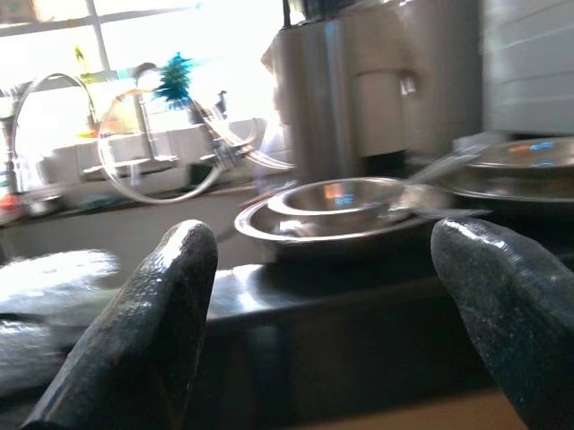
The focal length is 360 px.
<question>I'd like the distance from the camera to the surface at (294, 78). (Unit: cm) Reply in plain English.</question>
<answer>The distance from the camera to the surface at (294, 78) is 51.6 cm.</answer>
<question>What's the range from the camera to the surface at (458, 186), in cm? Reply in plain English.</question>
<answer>Relative to the camera, the surface at (458, 186) sits at a depth of 36.0 cm.</answer>
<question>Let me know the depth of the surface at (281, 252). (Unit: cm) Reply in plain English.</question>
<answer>The surface at (281, 252) lies at roughly 29.2 cm from the camera.</answer>
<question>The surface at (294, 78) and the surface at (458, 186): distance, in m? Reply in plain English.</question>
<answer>A straight line from the surface at (294, 78) to the surface at (458, 186) would be 0.279 m long.</answer>
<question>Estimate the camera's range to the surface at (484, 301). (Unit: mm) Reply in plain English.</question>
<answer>The camera is separated from the surface at (484, 301) by 78 mm.</answer>
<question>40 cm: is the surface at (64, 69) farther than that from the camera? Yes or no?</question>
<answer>Yes</answer>
